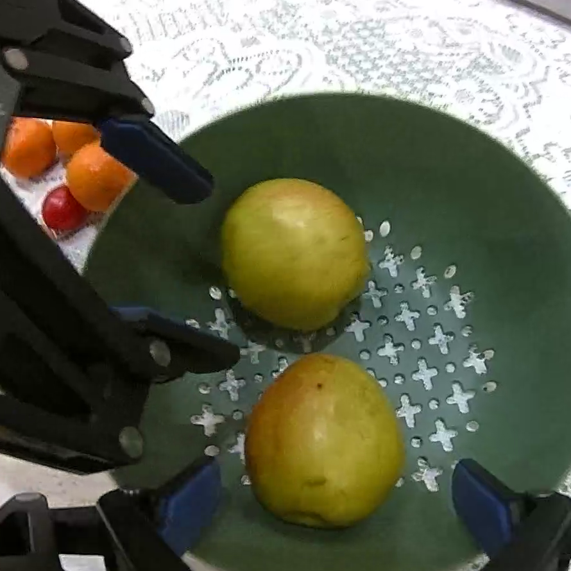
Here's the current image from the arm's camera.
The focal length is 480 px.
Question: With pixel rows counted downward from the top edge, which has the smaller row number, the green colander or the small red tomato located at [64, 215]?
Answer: The small red tomato

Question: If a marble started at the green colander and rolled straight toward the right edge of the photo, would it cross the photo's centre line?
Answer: No

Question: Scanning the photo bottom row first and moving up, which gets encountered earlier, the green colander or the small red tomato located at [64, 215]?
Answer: The green colander

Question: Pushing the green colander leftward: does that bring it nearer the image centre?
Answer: Yes

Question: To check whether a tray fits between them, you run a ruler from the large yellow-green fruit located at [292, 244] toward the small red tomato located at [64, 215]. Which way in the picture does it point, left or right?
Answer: Left

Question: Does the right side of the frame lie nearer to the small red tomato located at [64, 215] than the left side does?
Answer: No

